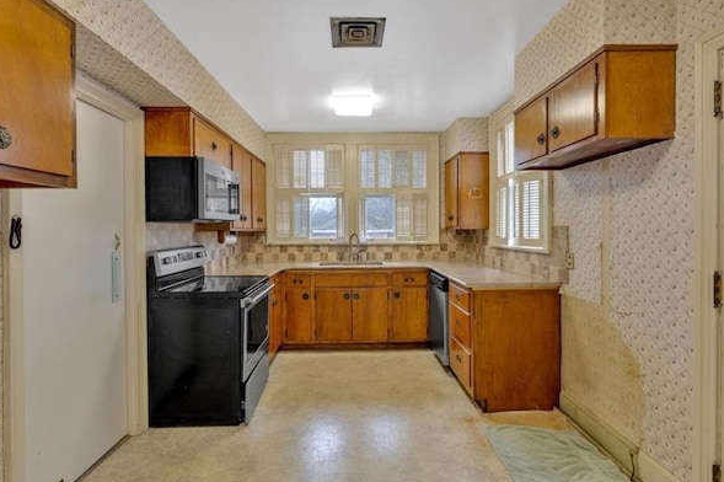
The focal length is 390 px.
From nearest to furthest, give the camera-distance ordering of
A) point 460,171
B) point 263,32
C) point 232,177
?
point 263,32 → point 232,177 → point 460,171

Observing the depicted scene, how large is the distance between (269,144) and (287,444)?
3.50m

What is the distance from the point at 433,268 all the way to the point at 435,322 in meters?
0.54

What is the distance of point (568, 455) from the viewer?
222cm

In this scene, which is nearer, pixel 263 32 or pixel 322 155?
pixel 263 32

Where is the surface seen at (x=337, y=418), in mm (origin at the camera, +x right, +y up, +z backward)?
(-169, -1216, -2702)

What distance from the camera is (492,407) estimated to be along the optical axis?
2762 millimetres

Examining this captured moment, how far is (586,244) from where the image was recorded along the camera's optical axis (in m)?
2.46

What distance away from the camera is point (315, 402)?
295 centimetres

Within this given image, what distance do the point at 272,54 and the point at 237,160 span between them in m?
1.22

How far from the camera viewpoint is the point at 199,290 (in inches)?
103

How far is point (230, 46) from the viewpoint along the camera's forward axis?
249cm

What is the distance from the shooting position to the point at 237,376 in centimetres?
259

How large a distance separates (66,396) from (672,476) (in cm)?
292

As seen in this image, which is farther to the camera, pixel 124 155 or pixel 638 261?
pixel 124 155

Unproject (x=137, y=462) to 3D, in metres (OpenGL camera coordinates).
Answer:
(-1.26, -1.24, -2.20)

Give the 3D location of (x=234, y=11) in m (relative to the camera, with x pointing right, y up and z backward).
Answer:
(-0.69, 1.24, -2.10)

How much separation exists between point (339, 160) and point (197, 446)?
3.41 metres

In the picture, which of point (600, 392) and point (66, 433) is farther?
point (600, 392)

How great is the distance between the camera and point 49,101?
52.0 inches

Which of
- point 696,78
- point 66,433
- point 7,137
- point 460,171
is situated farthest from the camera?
point 460,171

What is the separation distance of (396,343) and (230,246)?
81.9 inches

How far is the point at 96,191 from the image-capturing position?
221 cm
